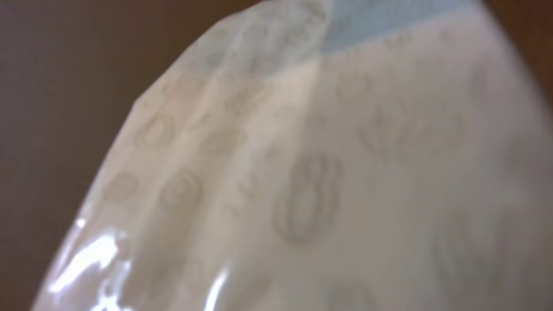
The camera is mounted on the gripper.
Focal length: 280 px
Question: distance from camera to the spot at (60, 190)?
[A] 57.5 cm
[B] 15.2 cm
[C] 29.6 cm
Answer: [C] 29.6 cm

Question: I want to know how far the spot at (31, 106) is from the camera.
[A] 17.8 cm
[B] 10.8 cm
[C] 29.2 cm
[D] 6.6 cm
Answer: [C] 29.2 cm

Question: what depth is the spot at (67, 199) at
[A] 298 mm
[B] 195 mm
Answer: [A] 298 mm

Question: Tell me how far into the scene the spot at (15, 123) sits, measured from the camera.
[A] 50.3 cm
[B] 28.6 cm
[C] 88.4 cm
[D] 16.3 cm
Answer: [B] 28.6 cm

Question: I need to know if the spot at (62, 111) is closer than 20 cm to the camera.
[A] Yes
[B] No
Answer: [B] No

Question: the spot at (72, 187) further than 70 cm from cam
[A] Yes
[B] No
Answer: [B] No

